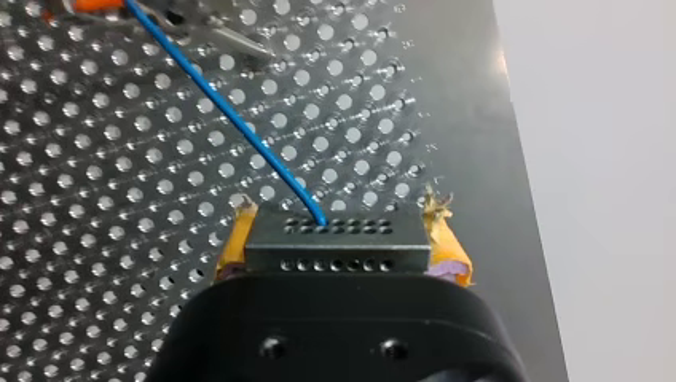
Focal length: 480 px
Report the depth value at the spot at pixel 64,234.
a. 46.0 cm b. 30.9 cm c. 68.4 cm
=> b.
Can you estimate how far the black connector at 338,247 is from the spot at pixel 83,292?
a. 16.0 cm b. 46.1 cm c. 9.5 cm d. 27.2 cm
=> d.
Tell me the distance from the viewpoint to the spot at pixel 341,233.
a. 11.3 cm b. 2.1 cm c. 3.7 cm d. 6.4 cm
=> a.
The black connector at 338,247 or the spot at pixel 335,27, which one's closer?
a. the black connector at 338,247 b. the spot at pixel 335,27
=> a.
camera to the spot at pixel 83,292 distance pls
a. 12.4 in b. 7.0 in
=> a.
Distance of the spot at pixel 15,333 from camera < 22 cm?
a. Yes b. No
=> b.
